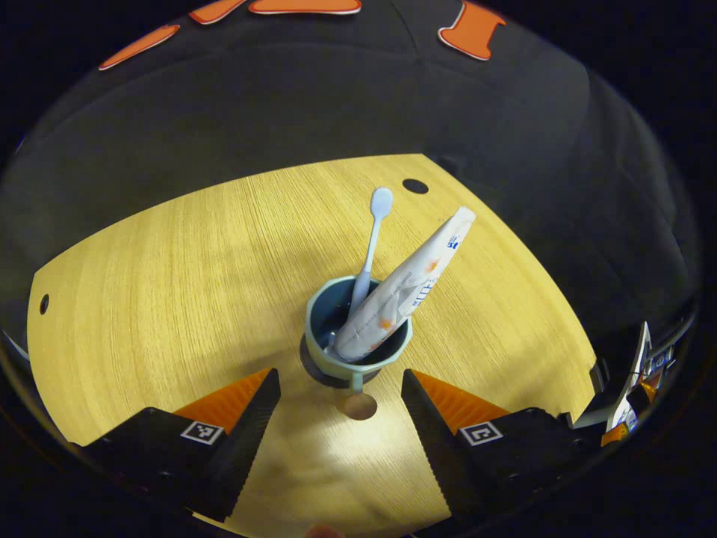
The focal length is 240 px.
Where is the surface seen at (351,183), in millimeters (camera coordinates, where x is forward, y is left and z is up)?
(421, 11, 182)

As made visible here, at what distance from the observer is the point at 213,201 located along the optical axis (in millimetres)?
341

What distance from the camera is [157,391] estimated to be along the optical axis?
0.549ft

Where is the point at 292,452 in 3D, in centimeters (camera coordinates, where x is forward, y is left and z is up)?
(17.5, 6.5, -22.3)

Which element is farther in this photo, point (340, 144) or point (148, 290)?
point (340, 144)

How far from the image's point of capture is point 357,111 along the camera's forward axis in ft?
0.94

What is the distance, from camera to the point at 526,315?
0.33 metres

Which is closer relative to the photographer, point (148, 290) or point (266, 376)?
point (266, 376)

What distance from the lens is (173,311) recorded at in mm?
233

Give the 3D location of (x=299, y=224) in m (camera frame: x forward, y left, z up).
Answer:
(0.349, 0.088, 0.077)

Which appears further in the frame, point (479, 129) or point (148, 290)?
point (479, 129)

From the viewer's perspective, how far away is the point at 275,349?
241 millimetres

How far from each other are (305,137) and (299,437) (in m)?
0.44

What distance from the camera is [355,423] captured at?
0.683 ft

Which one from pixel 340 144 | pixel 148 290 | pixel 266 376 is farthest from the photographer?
pixel 340 144

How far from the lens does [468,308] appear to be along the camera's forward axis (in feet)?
1.02

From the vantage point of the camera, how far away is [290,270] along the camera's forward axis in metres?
0.30

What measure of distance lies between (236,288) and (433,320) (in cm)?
25.7

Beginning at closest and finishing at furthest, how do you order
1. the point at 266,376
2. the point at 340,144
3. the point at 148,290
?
the point at 266,376 → the point at 148,290 → the point at 340,144

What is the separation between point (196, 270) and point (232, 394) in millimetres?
246

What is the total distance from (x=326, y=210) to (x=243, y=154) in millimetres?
168

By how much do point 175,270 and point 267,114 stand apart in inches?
10.79
